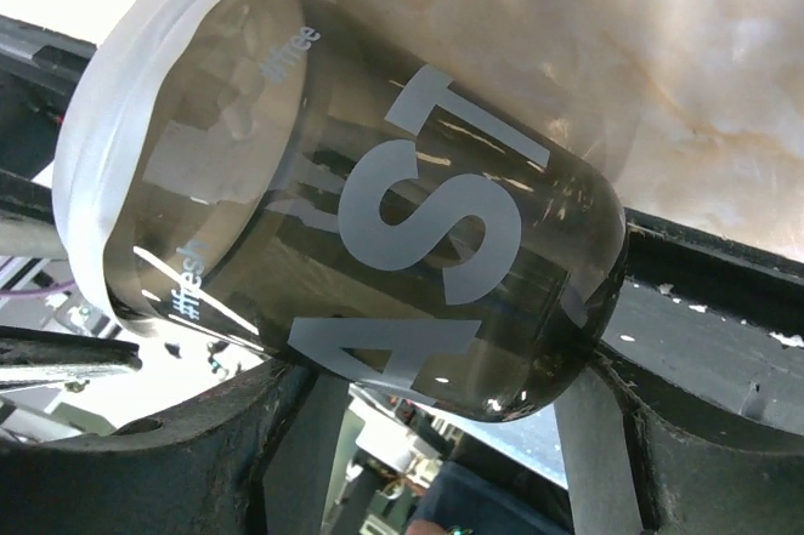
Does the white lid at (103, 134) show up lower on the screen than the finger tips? No.
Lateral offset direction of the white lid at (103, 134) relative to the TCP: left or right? It's left for the white lid at (103, 134).
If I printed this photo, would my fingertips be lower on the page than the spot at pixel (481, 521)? No.
